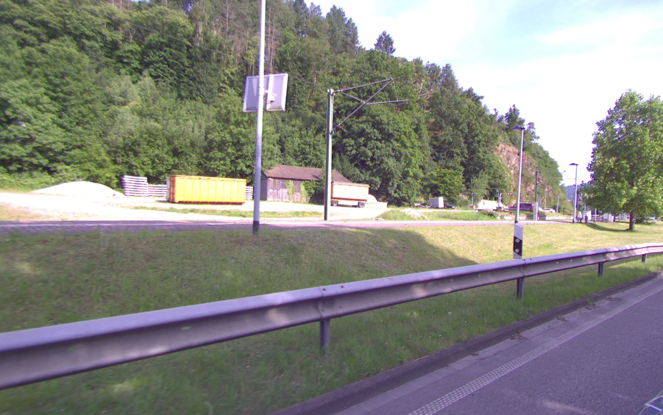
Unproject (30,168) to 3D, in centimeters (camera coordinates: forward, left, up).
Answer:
(5617, 4205, 523)

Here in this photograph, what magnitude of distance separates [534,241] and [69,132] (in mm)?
63590

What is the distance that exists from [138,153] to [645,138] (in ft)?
199

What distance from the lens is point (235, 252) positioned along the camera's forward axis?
6325 mm

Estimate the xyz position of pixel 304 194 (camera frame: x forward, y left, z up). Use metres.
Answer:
(63.39, 4.30, 2.06)

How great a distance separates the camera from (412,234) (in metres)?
10.4

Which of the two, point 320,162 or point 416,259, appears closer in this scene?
point 416,259

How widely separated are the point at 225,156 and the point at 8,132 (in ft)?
89.4

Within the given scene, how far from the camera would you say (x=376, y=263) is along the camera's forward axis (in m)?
7.75

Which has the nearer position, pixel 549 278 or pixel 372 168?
pixel 549 278

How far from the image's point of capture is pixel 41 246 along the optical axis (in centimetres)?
485

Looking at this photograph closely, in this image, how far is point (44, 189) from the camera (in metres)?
47.2

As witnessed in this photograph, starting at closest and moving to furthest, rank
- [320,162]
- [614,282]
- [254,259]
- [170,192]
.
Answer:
[254,259]
[614,282]
[170,192]
[320,162]

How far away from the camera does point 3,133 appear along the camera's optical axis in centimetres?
5191

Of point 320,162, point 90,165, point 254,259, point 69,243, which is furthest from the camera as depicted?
point 320,162

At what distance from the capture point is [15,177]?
171 feet

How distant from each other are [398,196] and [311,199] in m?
21.0

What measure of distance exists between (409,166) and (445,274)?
7188 cm

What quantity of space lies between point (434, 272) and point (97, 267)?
615 cm

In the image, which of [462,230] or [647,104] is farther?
[647,104]

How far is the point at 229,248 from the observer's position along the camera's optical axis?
21.0 ft

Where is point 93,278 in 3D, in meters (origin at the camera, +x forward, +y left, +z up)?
(4.61, 2.76, -0.80)

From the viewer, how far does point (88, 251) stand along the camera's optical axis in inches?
197
